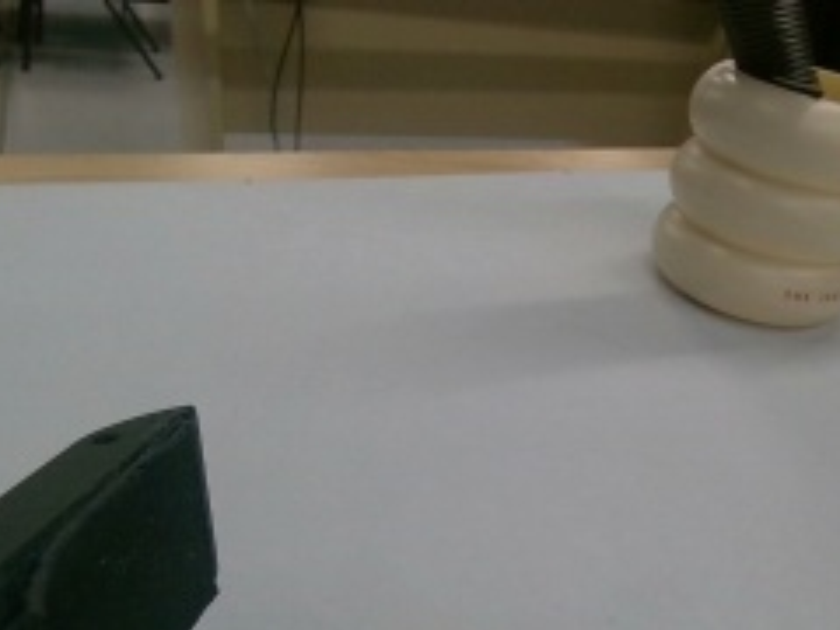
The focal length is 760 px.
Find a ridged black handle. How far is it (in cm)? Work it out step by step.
Position in the image: (764, 40)
Edges: (731, 56), (810, 40)
Apparent size = sqrt((810 - 731)^2 + (56 - 40)^2) = 81 px
Actual size: about 3.2 cm
Depth = focal length * actual size / apparent size = 760 * 3.2 / 81 = 30.0 cm
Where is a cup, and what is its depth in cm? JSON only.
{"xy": [785, 197], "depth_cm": 31.8}
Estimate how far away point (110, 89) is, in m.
2.74
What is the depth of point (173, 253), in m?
0.33
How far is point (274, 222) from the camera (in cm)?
36.8
